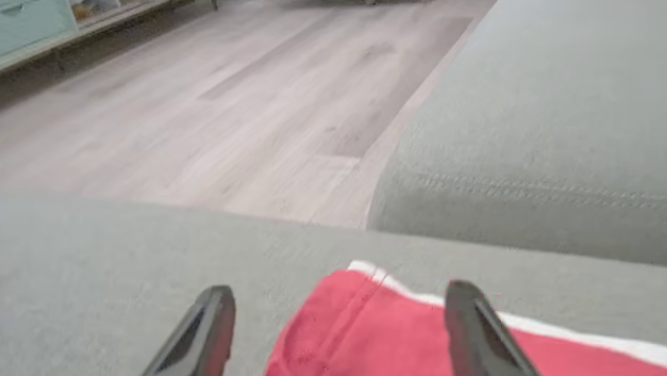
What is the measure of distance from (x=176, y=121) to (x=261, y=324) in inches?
56.06

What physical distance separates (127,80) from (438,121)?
1774mm

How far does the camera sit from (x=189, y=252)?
35.3 centimetres

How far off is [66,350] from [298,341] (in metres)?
0.170

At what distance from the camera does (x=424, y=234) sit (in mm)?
499

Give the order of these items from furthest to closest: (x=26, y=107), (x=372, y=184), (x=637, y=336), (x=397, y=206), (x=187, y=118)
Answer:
(x=26, y=107)
(x=187, y=118)
(x=372, y=184)
(x=397, y=206)
(x=637, y=336)

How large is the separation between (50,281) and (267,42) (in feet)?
6.539

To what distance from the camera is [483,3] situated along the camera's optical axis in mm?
2268

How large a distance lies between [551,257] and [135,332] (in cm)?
24.1

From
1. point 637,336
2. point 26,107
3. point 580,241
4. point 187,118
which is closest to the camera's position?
point 637,336

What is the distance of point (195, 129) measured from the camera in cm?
153.9

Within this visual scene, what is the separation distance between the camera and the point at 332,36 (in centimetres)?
217.0

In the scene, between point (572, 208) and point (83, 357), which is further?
point (572, 208)

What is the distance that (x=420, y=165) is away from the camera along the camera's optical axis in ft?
1.666

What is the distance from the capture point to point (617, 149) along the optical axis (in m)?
0.446

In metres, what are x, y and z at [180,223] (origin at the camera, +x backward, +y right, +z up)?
(-0.396, -0.116, -0.027)

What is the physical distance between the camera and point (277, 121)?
149.7cm

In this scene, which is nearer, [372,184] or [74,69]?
[372,184]

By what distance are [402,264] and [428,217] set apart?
192 millimetres

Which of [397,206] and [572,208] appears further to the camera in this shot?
[397,206]

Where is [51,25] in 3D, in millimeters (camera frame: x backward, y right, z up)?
(-2068, -1073, 613)

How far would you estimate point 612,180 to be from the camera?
43.0 centimetres

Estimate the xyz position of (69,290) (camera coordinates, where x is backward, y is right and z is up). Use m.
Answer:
(-0.326, -0.168, -0.065)
